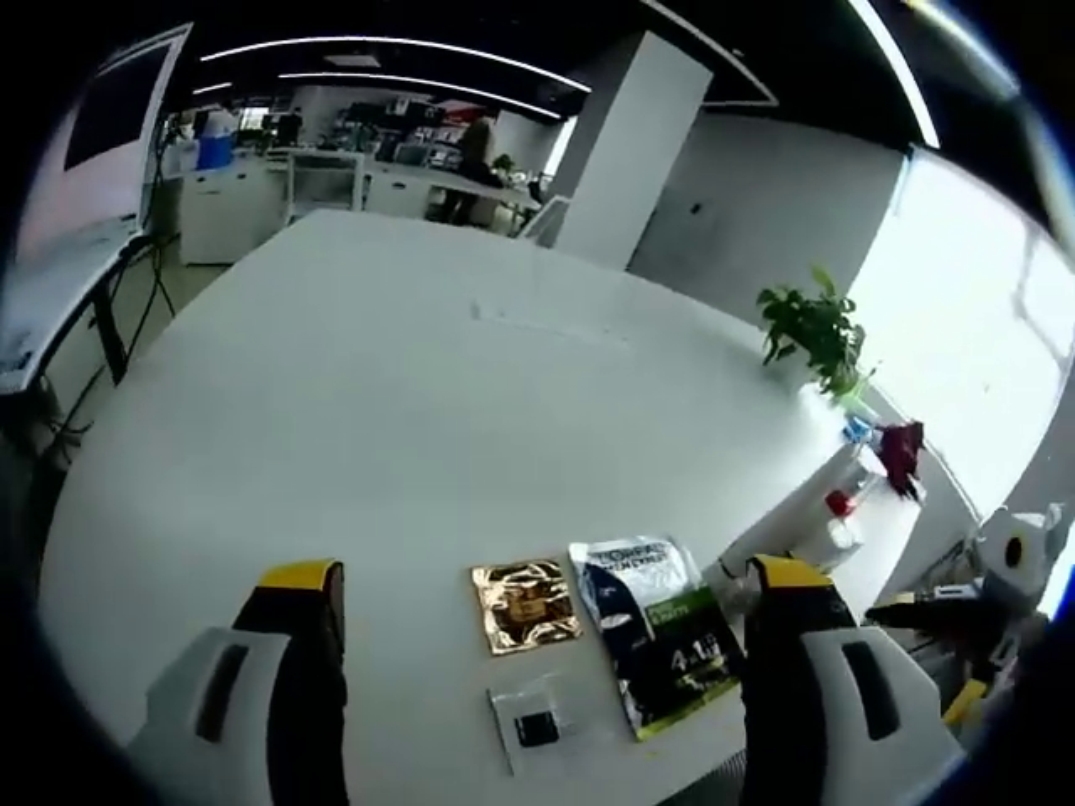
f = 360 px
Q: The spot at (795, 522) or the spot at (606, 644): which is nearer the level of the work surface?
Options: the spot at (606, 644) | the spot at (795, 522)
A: the spot at (606, 644)
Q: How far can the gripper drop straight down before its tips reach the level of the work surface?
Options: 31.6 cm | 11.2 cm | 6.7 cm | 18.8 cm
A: 11.2 cm
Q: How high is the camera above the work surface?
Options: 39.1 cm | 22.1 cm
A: 22.1 cm
